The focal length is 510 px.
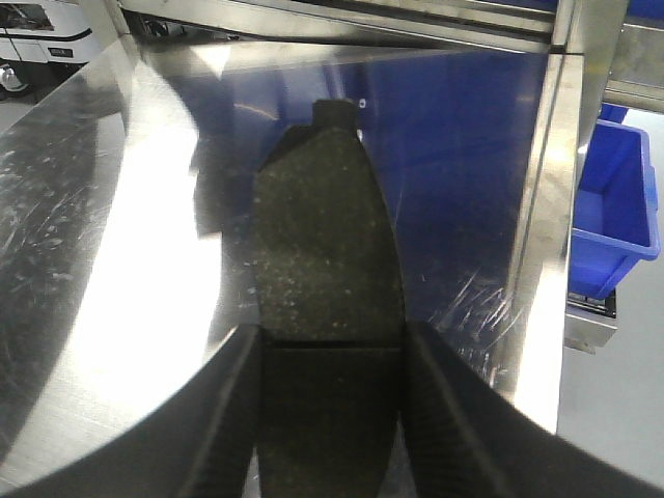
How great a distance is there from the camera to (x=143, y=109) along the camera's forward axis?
58.7cm

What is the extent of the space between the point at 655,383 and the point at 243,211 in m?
1.019

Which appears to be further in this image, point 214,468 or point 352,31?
point 352,31

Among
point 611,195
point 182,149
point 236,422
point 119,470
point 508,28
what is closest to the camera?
point 119,470

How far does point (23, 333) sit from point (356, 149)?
35.3 cm

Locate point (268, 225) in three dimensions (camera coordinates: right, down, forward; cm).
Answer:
(-1.4, -0.1, 11.7)

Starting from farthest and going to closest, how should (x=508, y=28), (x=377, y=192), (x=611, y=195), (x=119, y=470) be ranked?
(x=611, y=195)
(x=508, y=28)
(x=377, y=192)
(x=119, y=470)

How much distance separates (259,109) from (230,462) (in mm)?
505

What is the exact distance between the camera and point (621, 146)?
1024 millimetres

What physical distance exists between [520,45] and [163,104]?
1.333 ft

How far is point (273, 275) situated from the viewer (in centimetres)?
11.8

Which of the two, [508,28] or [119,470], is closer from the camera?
[119,470]

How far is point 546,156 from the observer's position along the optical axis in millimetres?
442

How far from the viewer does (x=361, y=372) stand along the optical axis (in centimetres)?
12.1

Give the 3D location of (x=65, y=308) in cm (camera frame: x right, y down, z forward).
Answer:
(-19.6, 5.7, 38.4)

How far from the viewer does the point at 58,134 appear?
0.572 metres

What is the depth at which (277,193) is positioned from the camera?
11.6cm

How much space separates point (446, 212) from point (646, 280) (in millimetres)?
1070

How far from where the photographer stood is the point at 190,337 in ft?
1.148

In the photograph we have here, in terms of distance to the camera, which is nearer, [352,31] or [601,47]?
[601,47]

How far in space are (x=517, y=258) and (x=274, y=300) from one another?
29.0 cm

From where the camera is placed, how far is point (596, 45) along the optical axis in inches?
20.84

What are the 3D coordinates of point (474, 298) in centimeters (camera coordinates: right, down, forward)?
(9.8, 4.5, 34.9)
